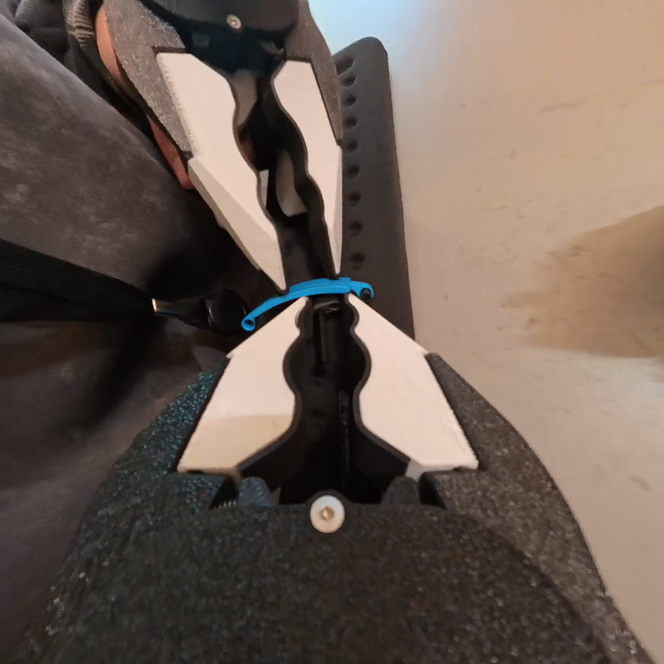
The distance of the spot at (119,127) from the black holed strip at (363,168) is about 0.135 meters.
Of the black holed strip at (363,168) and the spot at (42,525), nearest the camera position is the spot at (42,525).
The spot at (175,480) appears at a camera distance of 0.061 meters.
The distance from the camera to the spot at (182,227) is 0.175 meters.
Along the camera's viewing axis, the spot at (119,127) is 0.149 meters out.
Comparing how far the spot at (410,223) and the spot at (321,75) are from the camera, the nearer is the spot at (321,75).
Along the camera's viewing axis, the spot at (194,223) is 0.181 meters out.
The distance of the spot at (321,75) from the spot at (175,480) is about 0.178 meters.
